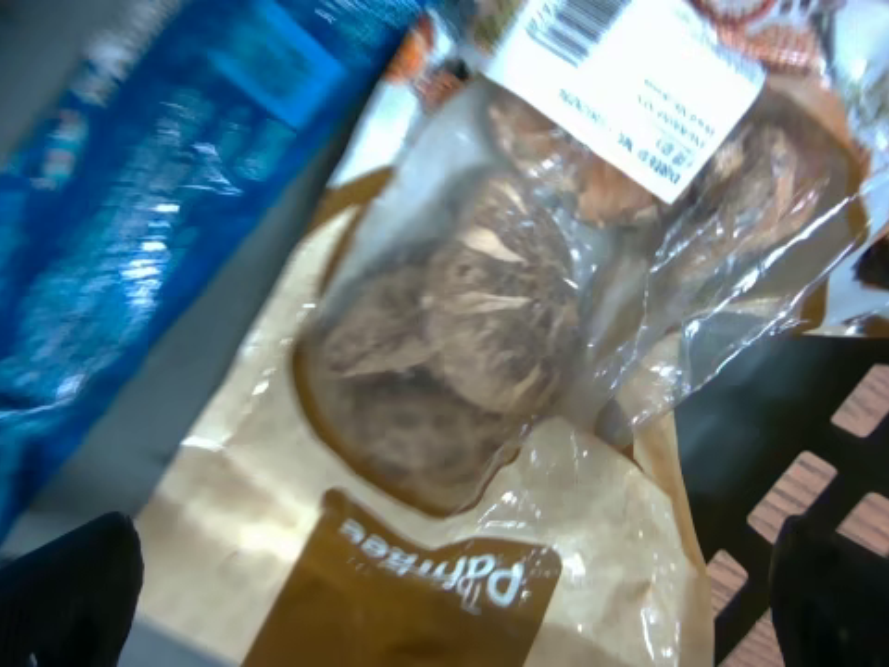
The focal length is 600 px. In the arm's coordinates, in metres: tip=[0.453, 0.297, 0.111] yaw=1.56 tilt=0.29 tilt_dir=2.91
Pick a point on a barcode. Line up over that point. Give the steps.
Barcode: pixel (569, 26)
Where the gripper would land: (428, 432)
Offset right in the image ≈ 0.027 m
Offset up in the image ≈ 0.090 m
Image right, in the arm's axes = (cos(yaw), sin(yaw)) = (cos(1.56), sin(1.56)) = (0.011, 1.000)
Image up, in the arm's axes = (-sin(yaw), cos(yaw)) = (-1.000, 0.011)
Move = offset right × image right + offset up × image up = 0.027 × (0.011, 1.000) + 0.090 × (-1.000, 0.011) = (-0.090, 0.028) m
Goal = tip + move = (0.453, 0.297) + (-0.090, 0.028) = (0.363, 0.325) m
Distance to move = √((-0.090)² + 0.028²) = 0.094 m
Lined up before the move (within 0.02 m)? 0.094 ≥ 0.02, so no
